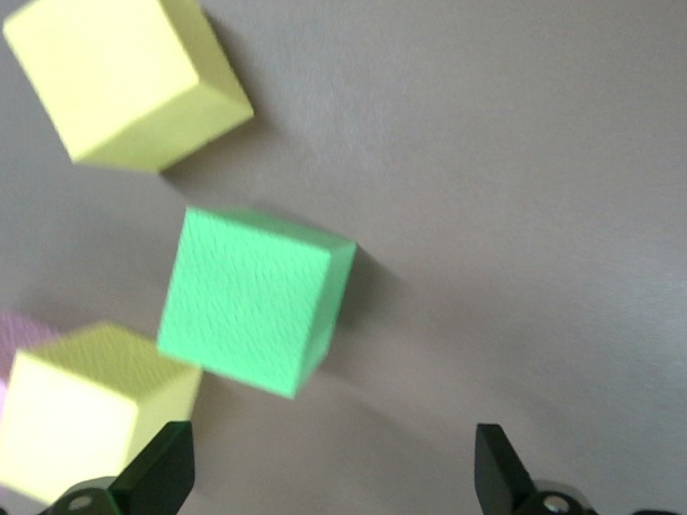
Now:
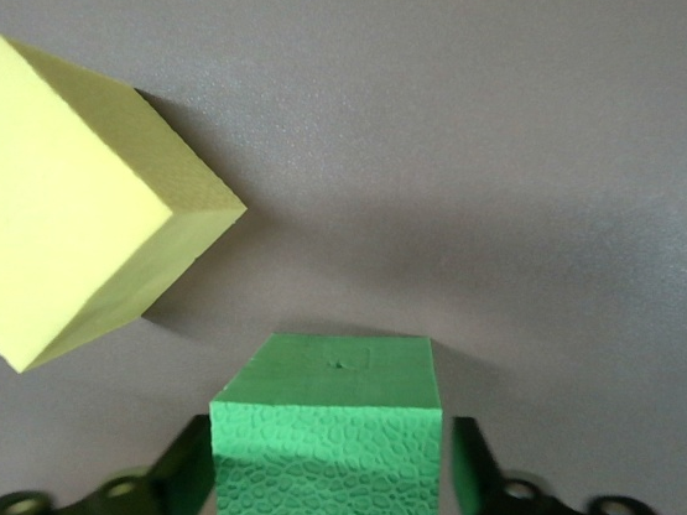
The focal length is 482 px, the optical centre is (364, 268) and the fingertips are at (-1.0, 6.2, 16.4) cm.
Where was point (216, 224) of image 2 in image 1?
[228, 114]
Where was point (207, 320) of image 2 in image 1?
[202, 186]
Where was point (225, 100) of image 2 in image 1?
[261, 33]
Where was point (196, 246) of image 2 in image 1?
[210, 125]
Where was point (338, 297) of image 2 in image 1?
[299, 194]
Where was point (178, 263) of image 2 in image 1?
[195, 132]
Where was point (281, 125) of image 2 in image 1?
[294, 61]
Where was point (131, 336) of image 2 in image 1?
[146, 184]
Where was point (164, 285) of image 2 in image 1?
[180, 148]
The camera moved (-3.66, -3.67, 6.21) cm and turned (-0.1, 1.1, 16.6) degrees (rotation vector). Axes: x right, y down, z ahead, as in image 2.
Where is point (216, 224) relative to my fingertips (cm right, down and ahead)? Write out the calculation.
Same point in image 1: (228, 114)
Lens distortion: small
Without the rotation = (228, 114) rotated by (0.1, -1.1, -16.6) degrees = (179, 159)
Parallax in y = 159 - 224 = -65 px
Pixels from centre = 159 - 268 = -109 px
Depth = (focal length * move down - pixels from centre * move ahead) / parallax = (482 * (-3.67) - (-109) * 6.21) / (-65) = (-1768.94 - (-676.89)) / (-65) = -1092.05 / (-65) = 16.8 cm
Right of the camera = (x - centre x) * depth / focal length = (216 - 364) * 16.8 / 482 = -5.2 cm
Down from the camera = (y - centre y) * depth / focal length = (224 - 268) * 16.8 / 482 = -1.5 cm
From the fingertips = (right, down, depth) - fingertips = (-5.2, -1.5, 16.8) - (-1.0, 6.2, 16.4) = (-4.2, -7.7, 0.4) cm
Between the fingers? no
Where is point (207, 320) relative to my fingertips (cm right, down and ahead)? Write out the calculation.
Same point in image 1: (202, 186)
Lens distortion: small
Without the rotation = (202, 186) rotated by (0.1, -1.1, -16.6) degrees = (175, 236)
Parallax in y = 236 - 320 = -84 px
Pixels from centre = 236 - 268 = -32 px
Depth = (focal length * move down - pixels from centre * move ahead) / parallax = (482 * (-3.67) - (-32) * 6.21) / (-84) = (-1768.94 - (-198.72)) / (-84) = -1570.22 / (-84) = 18.7 cm
Right of the camera = (x - centre x) * depth / focal length = (207 - 364) * 18.7 / 482 = -6.1 cm
Down from the camera = (y - centre y) * depth / focal length = (320 - 268) * 18.7 / 482 = 2.0 cm
From the fingertips = (right, down, depth) - fingertips = (-6.1, 2.0, 18.7) - (-1.0, 6.2, 16.4) = (-5.1, -4.2, 2.3) cm
Between the fingers? no
